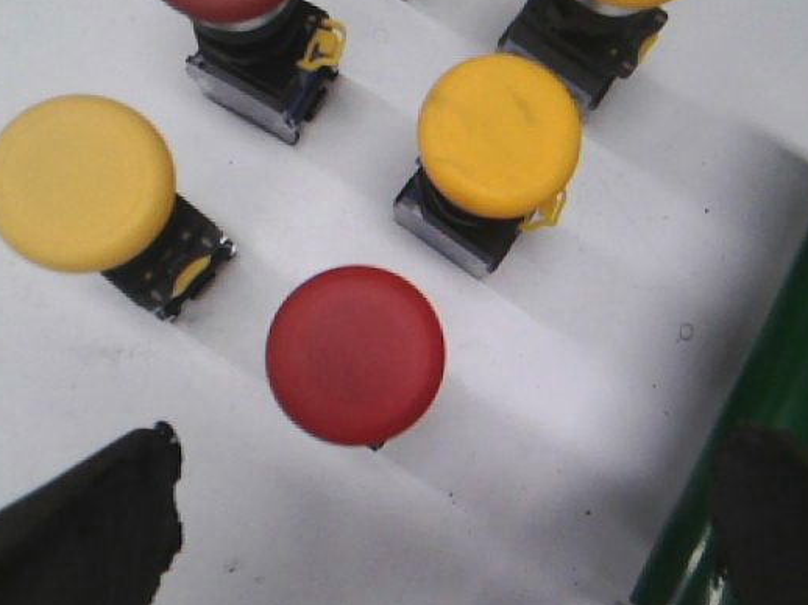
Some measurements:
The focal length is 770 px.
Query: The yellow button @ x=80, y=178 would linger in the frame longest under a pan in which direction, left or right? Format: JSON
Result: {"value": "left"}
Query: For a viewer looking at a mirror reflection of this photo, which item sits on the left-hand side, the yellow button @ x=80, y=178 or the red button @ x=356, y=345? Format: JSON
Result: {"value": "the red button"}
